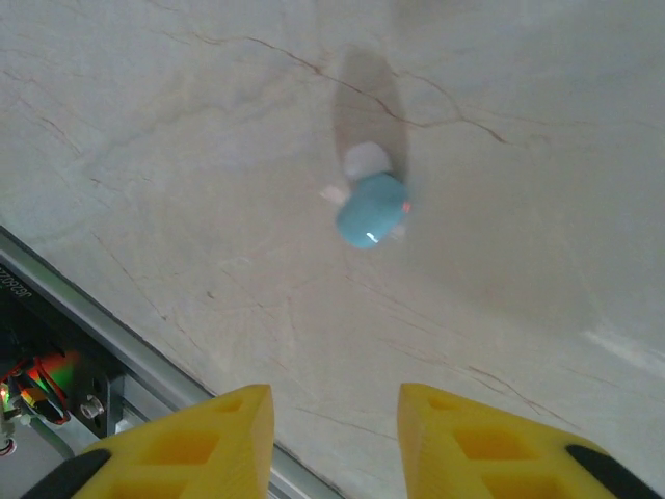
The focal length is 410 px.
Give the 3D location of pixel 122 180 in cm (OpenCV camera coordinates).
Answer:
(-8.5, -2.9, 16.8)

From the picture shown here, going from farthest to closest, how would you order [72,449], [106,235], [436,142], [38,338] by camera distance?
[72,449]
[38,338]
[106,235]
[436,142]

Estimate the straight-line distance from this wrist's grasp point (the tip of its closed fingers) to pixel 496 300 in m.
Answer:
0.05

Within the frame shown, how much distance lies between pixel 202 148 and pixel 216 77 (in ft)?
0.08

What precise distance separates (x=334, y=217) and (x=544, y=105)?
62mm

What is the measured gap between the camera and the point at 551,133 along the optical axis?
90 millimetres

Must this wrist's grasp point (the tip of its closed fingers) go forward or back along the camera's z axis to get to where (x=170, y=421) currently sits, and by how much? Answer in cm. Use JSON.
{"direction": "back", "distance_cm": 2.1}

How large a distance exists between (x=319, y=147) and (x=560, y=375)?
91mm

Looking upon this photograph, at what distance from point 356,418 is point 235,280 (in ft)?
0.23

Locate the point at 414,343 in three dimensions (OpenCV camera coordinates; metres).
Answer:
(0.027, 0.029, 0.127)

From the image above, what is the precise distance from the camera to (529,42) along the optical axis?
8.6cm

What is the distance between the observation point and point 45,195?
20.1 centimetres

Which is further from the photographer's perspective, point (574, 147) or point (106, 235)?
point (106, 235)

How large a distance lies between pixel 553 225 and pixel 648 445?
6.3 centimetres

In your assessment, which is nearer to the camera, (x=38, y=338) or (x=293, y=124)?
(x=293, y=124)

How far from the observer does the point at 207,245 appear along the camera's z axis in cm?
15.7

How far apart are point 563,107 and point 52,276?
0.845ft

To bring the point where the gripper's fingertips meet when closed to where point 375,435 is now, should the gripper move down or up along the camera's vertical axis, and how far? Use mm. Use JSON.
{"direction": "down", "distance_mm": 33}

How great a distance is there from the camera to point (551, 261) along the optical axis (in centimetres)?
9.9

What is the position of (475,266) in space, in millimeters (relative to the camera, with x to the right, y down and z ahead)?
(40, 4, 109)

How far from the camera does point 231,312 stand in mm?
164

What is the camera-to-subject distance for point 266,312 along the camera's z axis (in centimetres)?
15.4

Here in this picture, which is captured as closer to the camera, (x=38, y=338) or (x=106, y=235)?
(x=106, y=235)

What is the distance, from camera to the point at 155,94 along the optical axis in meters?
0.14

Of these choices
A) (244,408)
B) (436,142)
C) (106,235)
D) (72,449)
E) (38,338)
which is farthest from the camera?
(72,449)

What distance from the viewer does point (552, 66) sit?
0.09 metres

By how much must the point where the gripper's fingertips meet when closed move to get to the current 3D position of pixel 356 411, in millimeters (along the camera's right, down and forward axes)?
(9, 24, 57)
